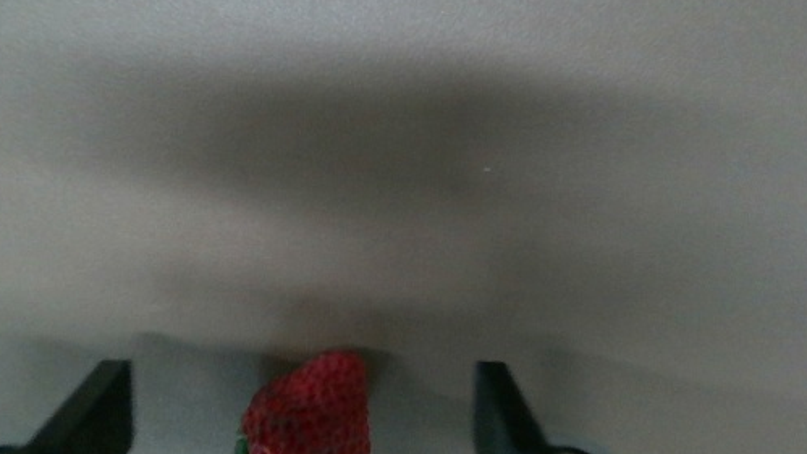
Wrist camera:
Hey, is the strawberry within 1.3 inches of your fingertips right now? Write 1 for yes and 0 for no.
1

